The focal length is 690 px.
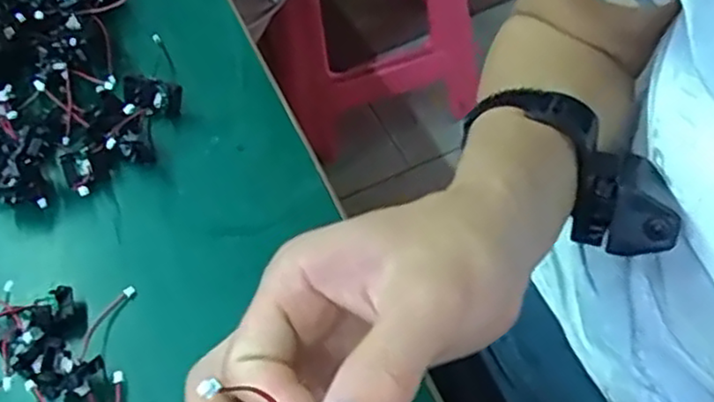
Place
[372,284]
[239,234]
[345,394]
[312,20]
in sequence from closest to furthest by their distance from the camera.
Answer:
1. [345,394]
2. [372,284]
3. [239,234]
4. [312,20]

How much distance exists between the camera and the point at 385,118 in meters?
1.350

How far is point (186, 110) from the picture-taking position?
423 mm

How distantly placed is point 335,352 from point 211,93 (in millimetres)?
236

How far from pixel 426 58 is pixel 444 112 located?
0.226 m

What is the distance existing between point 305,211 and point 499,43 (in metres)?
0.153

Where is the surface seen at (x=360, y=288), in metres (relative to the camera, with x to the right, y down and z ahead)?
(0.001, 0.029, 0.229)

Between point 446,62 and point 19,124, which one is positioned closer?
point 19,124

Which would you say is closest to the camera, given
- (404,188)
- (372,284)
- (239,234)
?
(372,284)

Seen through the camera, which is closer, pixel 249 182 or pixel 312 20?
pixel 249 182

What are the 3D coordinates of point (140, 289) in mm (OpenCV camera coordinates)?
(-113, 46, 355)

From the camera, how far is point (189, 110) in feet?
1.390

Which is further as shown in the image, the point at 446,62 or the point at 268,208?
the point at 446,62

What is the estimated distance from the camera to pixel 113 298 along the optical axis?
1.150 ft

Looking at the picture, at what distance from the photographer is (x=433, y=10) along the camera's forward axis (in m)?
1.144

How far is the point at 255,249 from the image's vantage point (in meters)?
0.368

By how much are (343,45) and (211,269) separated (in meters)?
1.258

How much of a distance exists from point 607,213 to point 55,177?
1.026 feet

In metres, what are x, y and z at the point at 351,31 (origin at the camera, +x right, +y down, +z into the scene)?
(-0.014, -0.381, 1.555)

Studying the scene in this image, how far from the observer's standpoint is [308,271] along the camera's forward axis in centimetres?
23.1

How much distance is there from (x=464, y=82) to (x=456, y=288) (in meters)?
1.063

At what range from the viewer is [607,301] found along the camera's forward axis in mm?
400

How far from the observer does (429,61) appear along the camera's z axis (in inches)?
47.14
